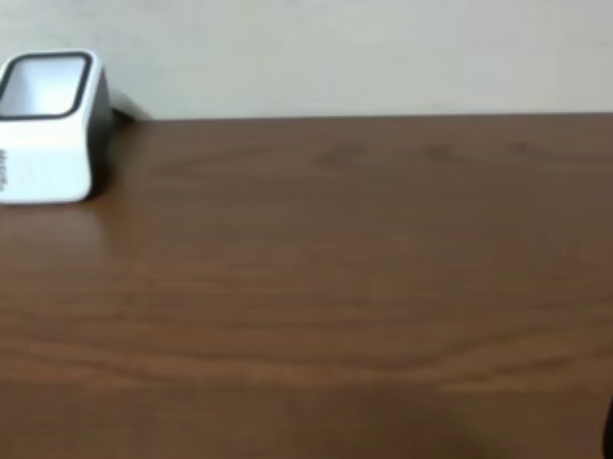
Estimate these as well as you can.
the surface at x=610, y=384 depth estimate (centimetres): 32.2
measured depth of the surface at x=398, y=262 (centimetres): 41.3
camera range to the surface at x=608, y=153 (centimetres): 53.6
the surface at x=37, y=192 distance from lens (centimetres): 47.5
